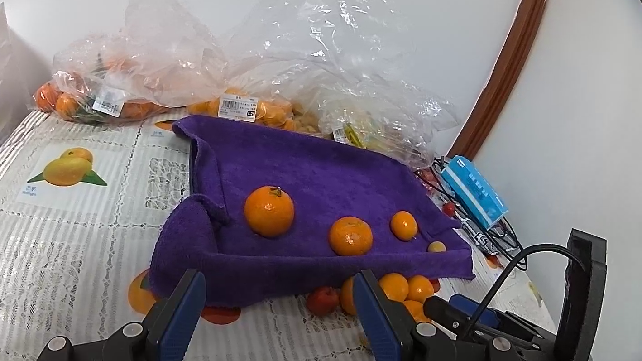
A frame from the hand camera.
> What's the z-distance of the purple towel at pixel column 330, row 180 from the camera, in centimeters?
36.8cm
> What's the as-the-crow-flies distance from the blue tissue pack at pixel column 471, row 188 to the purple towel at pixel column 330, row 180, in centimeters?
31.8cm
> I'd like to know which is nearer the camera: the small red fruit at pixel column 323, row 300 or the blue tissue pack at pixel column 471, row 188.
The small red fruit
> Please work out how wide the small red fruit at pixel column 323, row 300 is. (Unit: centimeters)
2.6cm
